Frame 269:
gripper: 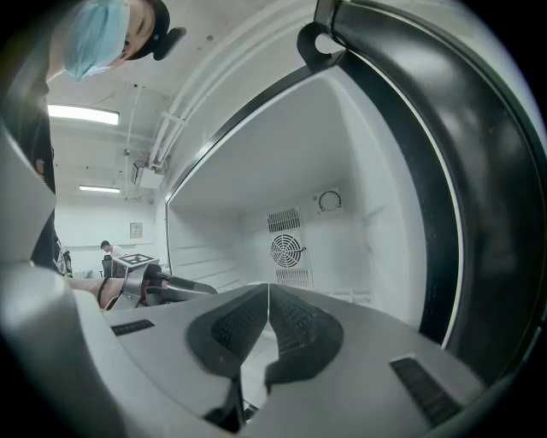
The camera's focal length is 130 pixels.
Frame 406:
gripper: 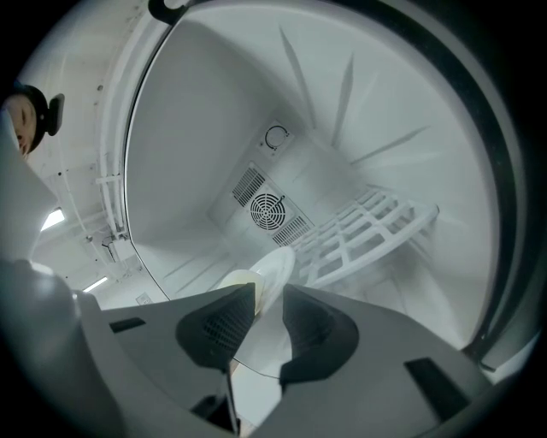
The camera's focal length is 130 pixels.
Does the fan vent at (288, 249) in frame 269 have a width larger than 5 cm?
Yes
